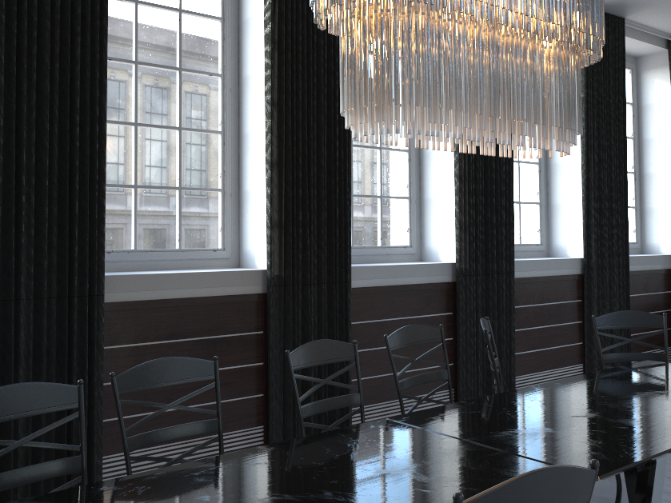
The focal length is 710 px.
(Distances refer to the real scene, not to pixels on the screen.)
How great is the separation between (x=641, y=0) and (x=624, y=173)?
145 centimetres

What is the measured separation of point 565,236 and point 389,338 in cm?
318

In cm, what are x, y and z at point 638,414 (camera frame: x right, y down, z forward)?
(116, 62, 278)

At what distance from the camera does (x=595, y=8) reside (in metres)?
2.46

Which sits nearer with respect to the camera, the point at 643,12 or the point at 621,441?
the point at 621,441

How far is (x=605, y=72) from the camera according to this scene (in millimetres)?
5956

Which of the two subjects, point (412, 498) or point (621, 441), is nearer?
point (412, 498)

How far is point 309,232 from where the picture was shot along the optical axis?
4090 millimetres

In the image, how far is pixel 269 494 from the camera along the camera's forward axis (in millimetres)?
1936

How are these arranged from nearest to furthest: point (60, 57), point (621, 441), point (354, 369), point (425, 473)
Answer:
1. point (425, 473)
2. point (621, 441)
3. point (60, 57)
4. point (354, 369)

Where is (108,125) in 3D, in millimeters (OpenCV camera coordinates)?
(-1231, -684, 3794)

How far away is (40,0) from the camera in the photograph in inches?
125

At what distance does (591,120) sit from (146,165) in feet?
12.3

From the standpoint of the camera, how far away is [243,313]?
12.8 feet

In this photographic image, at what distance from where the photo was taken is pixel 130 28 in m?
3.86

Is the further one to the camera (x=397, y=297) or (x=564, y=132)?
(x=397, y=297)

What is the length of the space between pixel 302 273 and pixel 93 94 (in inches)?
59.3

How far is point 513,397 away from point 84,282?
200 cm

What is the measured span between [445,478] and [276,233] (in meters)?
2.16

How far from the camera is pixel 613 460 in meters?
2.22

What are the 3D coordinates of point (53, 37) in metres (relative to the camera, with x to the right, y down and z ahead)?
(-1.30, -0.98, 3.20)

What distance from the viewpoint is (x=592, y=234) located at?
5870 millimetres

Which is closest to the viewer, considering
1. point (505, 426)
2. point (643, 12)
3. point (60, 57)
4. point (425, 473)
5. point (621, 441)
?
point (425, 473)
